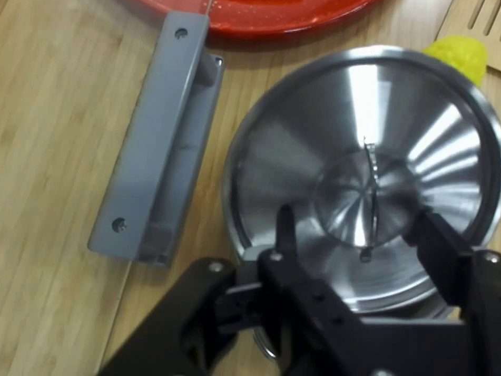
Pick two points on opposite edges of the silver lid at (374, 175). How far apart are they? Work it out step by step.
Real size ≈ 11.4 cm
Edges: (247, 114), (493, 233)
Size in pixels = √((493 − 247)² + (233 − 114)²) = 273 px
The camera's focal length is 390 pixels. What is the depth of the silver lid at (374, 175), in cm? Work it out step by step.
Depth = focal length × real size / size in pixels = 390 × 11.4 / 273 = 16.3 cm
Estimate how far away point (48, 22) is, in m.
0.274
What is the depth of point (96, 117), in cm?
25.6
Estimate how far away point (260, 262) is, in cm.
12.1
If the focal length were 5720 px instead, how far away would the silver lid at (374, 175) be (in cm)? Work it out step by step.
Depth = focal length × real size / size in pixels = 5720 × 11.4 / 273 = 238.9 cm
